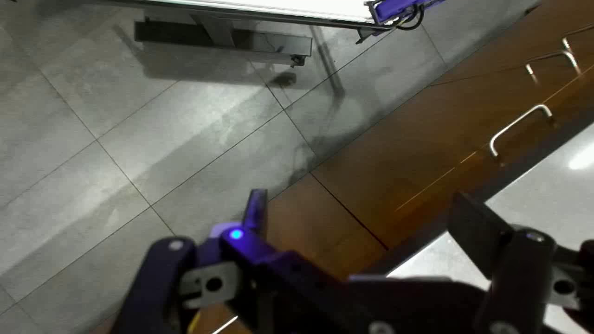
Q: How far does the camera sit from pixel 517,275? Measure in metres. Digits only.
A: 0.089
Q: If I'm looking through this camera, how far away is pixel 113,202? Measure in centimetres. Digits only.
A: 122.8
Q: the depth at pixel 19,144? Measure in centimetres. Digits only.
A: 117.6
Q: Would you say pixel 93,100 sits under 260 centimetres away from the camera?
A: yes
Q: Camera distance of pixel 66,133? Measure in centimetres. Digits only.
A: 118.6
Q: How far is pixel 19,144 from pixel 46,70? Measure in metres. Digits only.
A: 0.272
